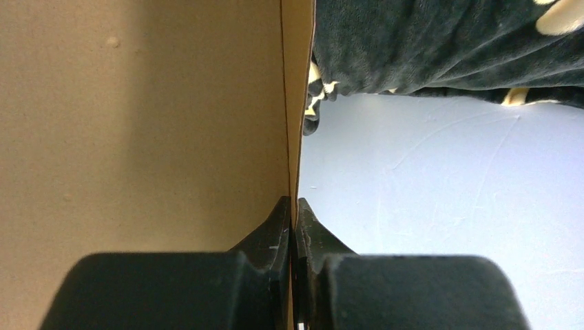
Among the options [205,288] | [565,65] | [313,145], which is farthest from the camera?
[313,145]

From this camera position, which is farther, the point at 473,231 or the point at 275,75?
the point at 473,231

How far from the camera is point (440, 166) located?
1.615 feet

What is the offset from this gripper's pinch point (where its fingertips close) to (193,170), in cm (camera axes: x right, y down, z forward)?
(-5.3, -1.7, 1.0)

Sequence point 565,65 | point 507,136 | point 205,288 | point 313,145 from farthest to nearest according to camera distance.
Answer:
point 313,145 → point 507,136 → point 565,65 → point 205,288

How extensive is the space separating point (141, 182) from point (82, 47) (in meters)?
0.075

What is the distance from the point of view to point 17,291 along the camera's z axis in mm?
160

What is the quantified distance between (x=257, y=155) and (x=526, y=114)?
18.96 inches

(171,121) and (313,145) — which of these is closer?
(171,121)

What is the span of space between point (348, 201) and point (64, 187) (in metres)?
0.443

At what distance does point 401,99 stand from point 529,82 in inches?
7.11

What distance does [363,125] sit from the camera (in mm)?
539

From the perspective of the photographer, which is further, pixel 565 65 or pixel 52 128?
pixel 565 65

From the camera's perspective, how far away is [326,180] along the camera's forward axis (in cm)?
55.3

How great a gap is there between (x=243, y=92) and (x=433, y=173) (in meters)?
0.430

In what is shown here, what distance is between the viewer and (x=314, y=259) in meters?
0.073

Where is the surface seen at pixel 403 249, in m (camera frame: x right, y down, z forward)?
(0.182, 0.136, 0.498)

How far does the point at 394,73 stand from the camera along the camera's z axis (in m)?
0.365

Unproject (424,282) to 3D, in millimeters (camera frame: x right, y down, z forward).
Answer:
(14, 12, 32)

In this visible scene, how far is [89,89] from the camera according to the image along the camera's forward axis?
6.04 inches

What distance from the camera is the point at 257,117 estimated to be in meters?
0.155

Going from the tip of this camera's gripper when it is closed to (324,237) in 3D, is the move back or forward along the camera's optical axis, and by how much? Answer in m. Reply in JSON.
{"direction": "back", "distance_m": 0.058}

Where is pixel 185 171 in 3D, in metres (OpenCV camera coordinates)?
(-0.058, 0.002, 0.159)

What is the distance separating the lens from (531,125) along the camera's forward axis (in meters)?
0.447

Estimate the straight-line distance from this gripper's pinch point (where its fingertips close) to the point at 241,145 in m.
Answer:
0.042

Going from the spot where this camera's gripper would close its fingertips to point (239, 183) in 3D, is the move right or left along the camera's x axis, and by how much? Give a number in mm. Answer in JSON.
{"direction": "left", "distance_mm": 29}

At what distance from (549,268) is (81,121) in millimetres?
572
